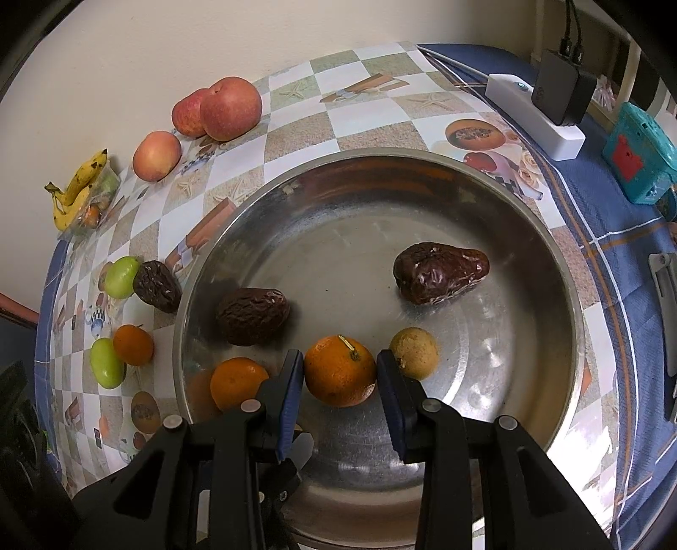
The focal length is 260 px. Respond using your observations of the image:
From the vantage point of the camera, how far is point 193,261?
0.651 ft

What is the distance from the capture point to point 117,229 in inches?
10.39

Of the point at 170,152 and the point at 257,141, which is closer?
the point at 257,141

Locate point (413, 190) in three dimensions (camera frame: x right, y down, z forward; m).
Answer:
(0.048, -0.063, 0.151)

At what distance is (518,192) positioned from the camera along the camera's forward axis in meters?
0.14

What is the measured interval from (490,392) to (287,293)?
137mm

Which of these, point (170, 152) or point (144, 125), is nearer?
point (170, 152)

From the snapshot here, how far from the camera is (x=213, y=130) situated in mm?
223

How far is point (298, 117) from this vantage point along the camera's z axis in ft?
0.73

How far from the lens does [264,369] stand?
0.14 metres

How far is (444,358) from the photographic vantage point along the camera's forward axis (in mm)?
131

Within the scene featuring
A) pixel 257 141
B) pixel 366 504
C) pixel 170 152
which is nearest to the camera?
pixel 366 504

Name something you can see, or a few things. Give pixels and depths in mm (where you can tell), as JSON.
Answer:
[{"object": "big steel bowl", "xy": [563, 271]}, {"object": "checkered tablecloth", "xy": [372, 123], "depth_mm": 186}, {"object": "stemmed orange", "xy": [339, 370], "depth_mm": 111}]

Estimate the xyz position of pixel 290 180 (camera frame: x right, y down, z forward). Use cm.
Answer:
(-3.1, -7.2, 15.6)

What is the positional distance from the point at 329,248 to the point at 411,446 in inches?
5.06

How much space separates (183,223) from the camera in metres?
0.21

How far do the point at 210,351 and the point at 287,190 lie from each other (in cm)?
11.6

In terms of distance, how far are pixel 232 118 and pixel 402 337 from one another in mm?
266
